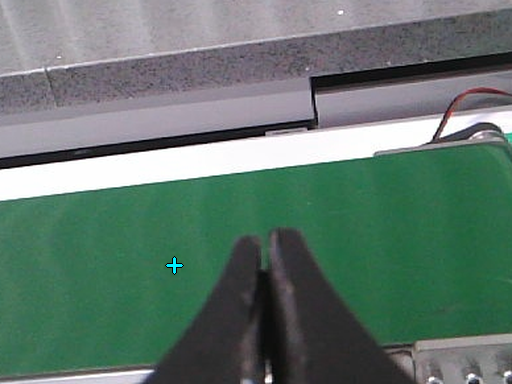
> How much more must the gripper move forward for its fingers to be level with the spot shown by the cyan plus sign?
7.1in
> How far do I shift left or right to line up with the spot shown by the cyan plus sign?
left: 1.9in
